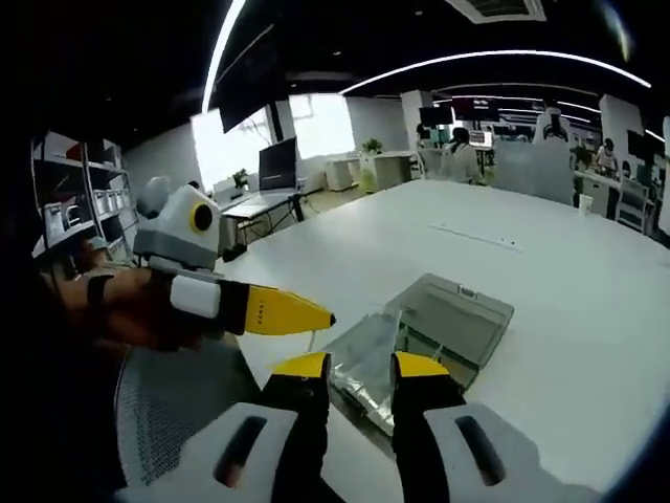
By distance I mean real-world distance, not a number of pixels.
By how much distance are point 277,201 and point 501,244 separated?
2.594ft

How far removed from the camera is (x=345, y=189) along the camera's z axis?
15.940ft

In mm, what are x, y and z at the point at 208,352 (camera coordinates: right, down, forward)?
(-217, 146, 260)

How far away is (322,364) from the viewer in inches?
3.62

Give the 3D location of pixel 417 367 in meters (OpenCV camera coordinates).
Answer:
(0.029, 0.050, 0.087)

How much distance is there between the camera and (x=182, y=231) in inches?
5.11

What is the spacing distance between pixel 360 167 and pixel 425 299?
4.303 meters

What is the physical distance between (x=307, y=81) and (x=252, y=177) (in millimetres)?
2821

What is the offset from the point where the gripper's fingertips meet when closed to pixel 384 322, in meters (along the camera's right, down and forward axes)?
(0.032, 0.033, 0.158)

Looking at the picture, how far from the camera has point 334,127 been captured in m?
4.764

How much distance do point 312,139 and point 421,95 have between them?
3.267 meters

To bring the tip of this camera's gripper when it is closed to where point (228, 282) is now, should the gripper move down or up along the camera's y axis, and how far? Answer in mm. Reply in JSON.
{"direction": "up", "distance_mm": 41}

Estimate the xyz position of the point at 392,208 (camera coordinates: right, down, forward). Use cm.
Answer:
(15.6, -18.8, 84.3)

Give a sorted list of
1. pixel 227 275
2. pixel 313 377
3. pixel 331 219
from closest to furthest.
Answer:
pixel 313 377, pixel 227 275, pixel 331 219

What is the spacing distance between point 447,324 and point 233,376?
12.26 inches

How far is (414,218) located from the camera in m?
0.708

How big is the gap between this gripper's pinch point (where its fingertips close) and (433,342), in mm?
144

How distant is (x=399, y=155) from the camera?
383.5 cm

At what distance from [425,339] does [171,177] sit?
4758 millimetres

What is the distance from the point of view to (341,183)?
15.472 feet

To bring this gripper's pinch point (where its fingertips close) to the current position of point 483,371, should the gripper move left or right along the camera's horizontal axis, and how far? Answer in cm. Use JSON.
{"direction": "right", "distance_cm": 15.6}

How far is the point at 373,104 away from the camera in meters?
5.098

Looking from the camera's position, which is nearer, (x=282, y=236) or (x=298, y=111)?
(x=282, y=236)

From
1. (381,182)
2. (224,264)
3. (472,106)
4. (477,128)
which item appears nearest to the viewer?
(224,264)

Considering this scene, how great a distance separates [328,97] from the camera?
14.561 feet

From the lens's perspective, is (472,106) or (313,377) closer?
(313,377)

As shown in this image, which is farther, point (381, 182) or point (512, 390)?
point (381, 182)
